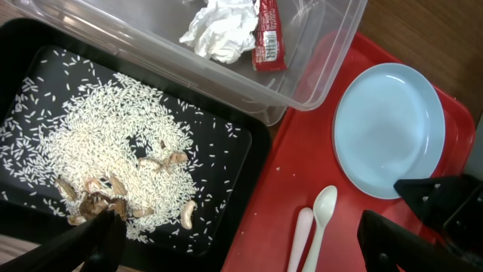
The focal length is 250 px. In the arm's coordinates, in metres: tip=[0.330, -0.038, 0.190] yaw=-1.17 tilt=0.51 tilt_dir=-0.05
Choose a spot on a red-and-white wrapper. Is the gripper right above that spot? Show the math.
Red-and-white wrapper: pixel (269, 51)
Going straight down, the gripper lands at: (200, 165)
Gap right in the image ≈ 0.074 m
Gap up in the image ≈ 0.131 m
Image right, in the arm's axes = (cos(yaw), sin(yaw)) = (cos(-1.17), sin(-1.17)) = (0.390, -0.921)
Image up, in the arm's axes = (-sin(yaw), cos(yaw)) = (0.921, 0.390)
Move = gap right × image right + gap up × image up = 0.074 × (0.390, -0.921) + 0.131 × (0.921, 0.390) = (0.150, -0.017) m
Target = tip + move = (0.330, -0.038) + (0.150, -0.017) = (0.480, -0.055) m
Length of the move = √(0.150² + (-0.017)²) = 0.151 m
Lined up (within 0.02 m)? 0.151 ≥ 0.02, so no
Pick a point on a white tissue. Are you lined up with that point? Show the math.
White tissue: pixel (219, 35)
Going straight down, the gripper lands at: (200, 165)
Gap right in the image ≈ 0.016 m
Gap up in the image ≈ 0.142 m
Image right, in the arm's axes = (cos(yaw), sin(yaw)) = (cos(-1.17), sin(-1.17)) = (0.390, -0.921)
Image up, in the arm's axes = (-sin(yaw), cos(yaw)) = (0.921, 0.390)
Move = gap right × image right + gap up × image up = 0.016 × (0.390, -0.921) + 0.142 × (0.921, 0.390) = (0.137, 0.041) m
Target = tip + move = (0.330, -0.038) + (0.137, 0.041) = (0.467, 0.003) m
Length of the move = √(0.137² + 0.041²) = 0.143 m
Lined up (within 0.02 m)? 0.143 ≥ 0.02, so no
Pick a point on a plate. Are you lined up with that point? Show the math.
Plate: pixel (389, 128)
Going straight down, the gripper lands at: (200, 165)
Gap right in the image ≈ 0.271 m
Gap up in the image ≈ 0.048 m
Image right, in the arm's axes = (cos(yaw), sin(yaw)) = (cos(-1.17), sin(-1.17)) = (0.390, -0.921)
Image up, in the arm's axes = (-sin(yaw), cos(yaw)) = (0.921, 0.390)
Move = gap right × image right + gap up × image up = 0.271 × (0.390, -0.921) + 0.048 × (0.921, 0.390) = (0.150, -0.231) m
Target = tip + move = (0.330, -0.038) + (0.150, -0.231) = (0.480, -0.269) m
Length of the move = √(0.150² + (-0.231)²) = 0.275 m
Lined up (within 0.02 m)? 0.275 ≥ 0.02, so no
